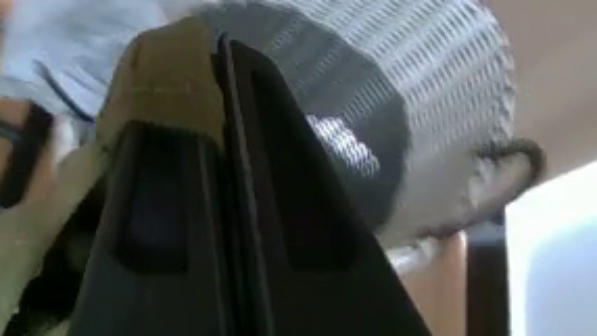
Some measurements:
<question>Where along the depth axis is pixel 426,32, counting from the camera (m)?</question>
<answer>0.890 meters</answer>
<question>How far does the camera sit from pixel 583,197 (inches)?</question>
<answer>48.2 inches</answer>
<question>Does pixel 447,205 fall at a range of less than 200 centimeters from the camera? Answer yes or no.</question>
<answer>yes</answer>
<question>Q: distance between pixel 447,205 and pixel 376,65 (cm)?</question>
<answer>23.5 centimeters</answer>
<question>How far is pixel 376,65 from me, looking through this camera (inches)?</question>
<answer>37.4 inches</answer>
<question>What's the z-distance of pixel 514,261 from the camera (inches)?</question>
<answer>49.6 inches</answer>
